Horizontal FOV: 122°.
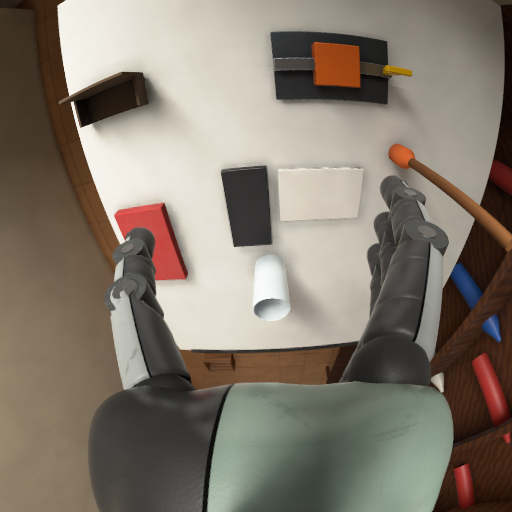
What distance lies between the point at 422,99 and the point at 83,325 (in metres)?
1.92

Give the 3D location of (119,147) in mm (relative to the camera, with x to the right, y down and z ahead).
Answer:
(-241, -191, 347)

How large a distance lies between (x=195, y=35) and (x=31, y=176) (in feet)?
4.39

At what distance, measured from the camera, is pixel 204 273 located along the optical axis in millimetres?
531

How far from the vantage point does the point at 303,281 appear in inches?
21.34

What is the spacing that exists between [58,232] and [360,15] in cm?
167.5

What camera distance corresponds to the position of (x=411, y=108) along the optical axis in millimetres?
291

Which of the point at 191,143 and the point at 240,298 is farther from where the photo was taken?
the point at 240,298

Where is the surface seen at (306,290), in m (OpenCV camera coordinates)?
(0.120, 0.082, 0.561)

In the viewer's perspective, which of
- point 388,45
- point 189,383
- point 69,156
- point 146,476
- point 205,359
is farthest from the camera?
point 205,359

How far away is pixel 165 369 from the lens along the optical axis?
0.207 feet

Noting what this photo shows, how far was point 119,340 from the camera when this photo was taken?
0.233 feet

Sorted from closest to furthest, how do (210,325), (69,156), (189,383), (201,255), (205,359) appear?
(189,383) < (201,255) < (210,325) < (69,156) < (205,359)

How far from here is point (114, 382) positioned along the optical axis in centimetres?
149.9

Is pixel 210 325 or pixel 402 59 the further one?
pixel 210 325

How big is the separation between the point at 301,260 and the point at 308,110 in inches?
11.75

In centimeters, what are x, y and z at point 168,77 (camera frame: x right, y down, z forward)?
(-13.3, -27.2, 27.9)

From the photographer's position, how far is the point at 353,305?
59.9 cm

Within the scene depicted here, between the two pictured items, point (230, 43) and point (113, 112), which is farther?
point (113, 112)

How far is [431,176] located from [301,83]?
0.23m

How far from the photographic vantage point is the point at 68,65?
0.763ft

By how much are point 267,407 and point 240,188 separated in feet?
1.26

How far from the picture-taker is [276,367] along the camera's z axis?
267.0 centimetres
